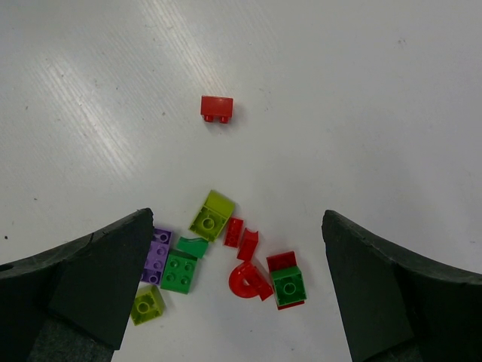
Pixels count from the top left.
### With a horizontal ruler's zero at the left edge of the photo, which has the smaller reading, the green brick @ (x=288, y=284) or the red lego @ (x=213, y=105)?
the red lego

### Which direction, left or right, in the camera's frame, would you tell someone to slide the gripper so it sits level with the green lego @ (x=179, y=269) side to side?
left

### Splitting the picture with one vertical line so the green brick @ (x=288, y=284) and the green lego @ (x=179, y=269) land on different sides, which side gets the green brick @ (x=288, y=284): right or left?
right

